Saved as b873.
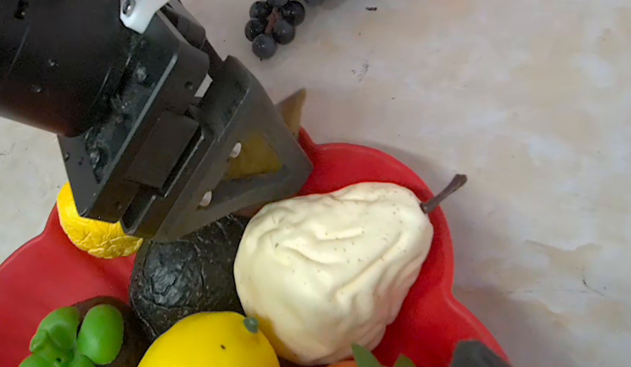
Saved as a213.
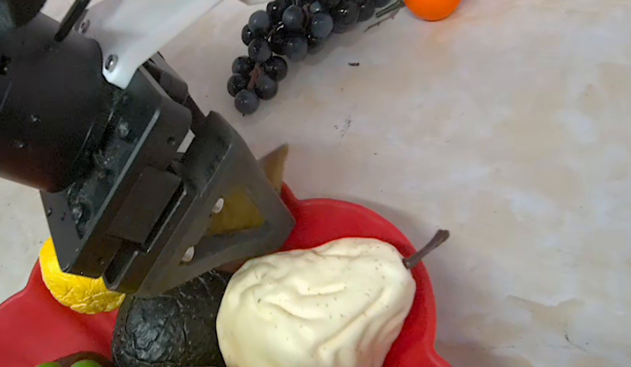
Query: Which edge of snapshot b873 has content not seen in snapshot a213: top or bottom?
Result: bottom
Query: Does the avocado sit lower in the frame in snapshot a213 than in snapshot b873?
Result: yes
